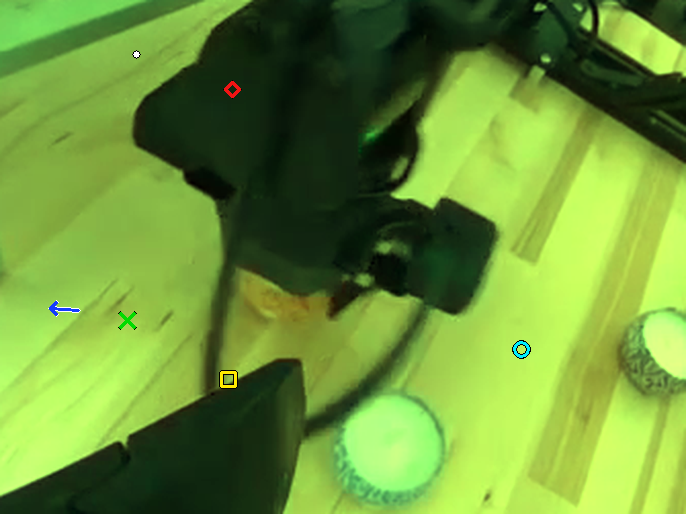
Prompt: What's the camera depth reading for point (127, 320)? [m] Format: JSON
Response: {"estimate_m": 0.408}

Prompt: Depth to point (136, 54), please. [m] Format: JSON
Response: {"estimate_m": 0.526}

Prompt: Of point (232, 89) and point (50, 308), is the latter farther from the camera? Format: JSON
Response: {"estimate": true}

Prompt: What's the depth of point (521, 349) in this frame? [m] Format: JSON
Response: {"estimate_m": 0.454}

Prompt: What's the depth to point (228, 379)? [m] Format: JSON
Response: {"estimate_m": 0.402}

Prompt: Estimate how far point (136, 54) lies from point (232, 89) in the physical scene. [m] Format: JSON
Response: {"estimate_m": 0.342}

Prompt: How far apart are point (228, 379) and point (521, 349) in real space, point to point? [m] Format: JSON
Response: {"estimate_m": 0.198}

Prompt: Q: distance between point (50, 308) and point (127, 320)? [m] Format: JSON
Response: {"estimate_m": 0.040}

